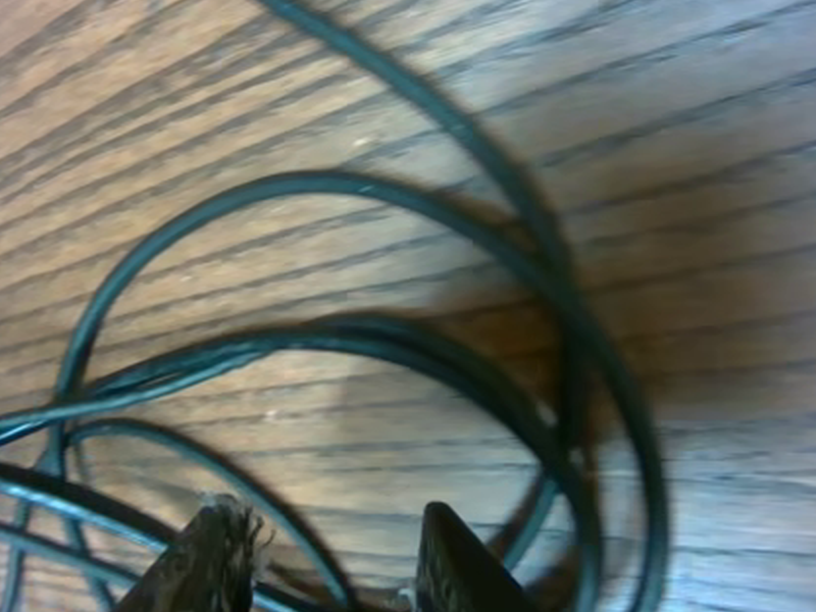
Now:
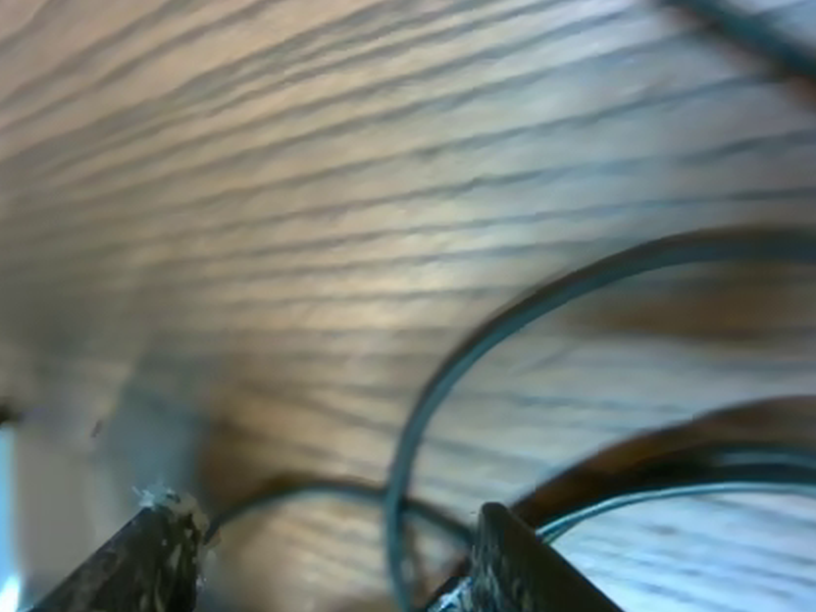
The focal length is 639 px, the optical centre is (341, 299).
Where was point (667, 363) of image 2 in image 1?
[439, 397]
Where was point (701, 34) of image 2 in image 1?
[407, 88]
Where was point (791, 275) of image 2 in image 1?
[522, 301]
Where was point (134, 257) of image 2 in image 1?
out of view
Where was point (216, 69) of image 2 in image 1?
[5, 157]
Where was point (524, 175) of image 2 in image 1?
[286, 232]
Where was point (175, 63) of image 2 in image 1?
out of view
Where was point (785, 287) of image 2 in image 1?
[520, 312]
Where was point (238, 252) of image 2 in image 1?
[50, 334]
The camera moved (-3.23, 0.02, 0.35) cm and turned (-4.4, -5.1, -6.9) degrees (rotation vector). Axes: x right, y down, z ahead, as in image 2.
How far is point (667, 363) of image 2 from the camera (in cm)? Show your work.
Same point in image 1: (439, 397)
Lens distortion: small
Corrected for the turn = (439, 397) rotated by (4.4, 5.1, 6.9) degrees = (487, 363)
Shift in x = 487 - 667 = -180 px
Pixels from centre = 487 - 341 = 146 px
Depth = (focal length * move right - pixels from centre * move ahead) / shift = (639 * (-3.23) - 146 * 0.35) / (-180) = (-2063.97 - 51.1) / (-180) = -2115.07 / (-180) = 11.8 cm
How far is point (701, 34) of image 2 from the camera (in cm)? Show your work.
Same point in image 1: (407, 88)
Lens distortion: small
Corrected for the turn = (407, 88) rotated by (4.4, 5.1, 6.9) degrees = (497, 42)
Shift in x = 497 - 701 = -204 px
Pixels from centre = 497 - 341 = 156 px
Depth = (focal length * move right - pixels from centre * move ahead) / shift = (639 * (-3.23) - 156 * 0.35) / (-204) = (-2063.97 - 54.6) / (-204) = -2118.57 / (-204) = 10.4 cm
